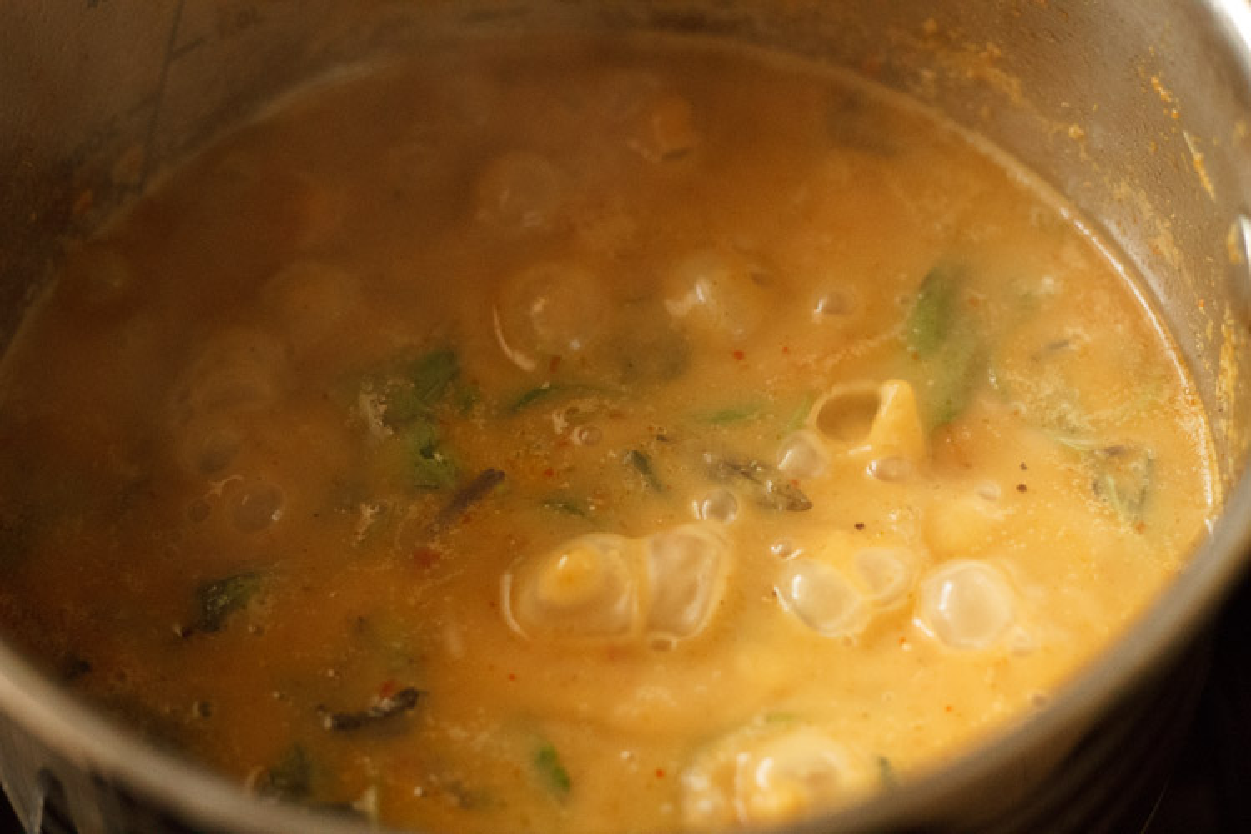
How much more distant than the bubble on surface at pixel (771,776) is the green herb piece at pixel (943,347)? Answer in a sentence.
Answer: Depth difference is 5.8cm.
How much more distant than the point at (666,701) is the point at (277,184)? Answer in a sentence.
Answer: Depth difference is 7.0cm.
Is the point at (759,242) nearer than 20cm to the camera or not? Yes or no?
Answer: no
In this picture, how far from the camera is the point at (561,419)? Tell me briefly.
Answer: Looks like 35.0cm.
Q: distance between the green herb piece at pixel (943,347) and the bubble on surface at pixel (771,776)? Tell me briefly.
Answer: Roughly 8.8cm in a straight line.
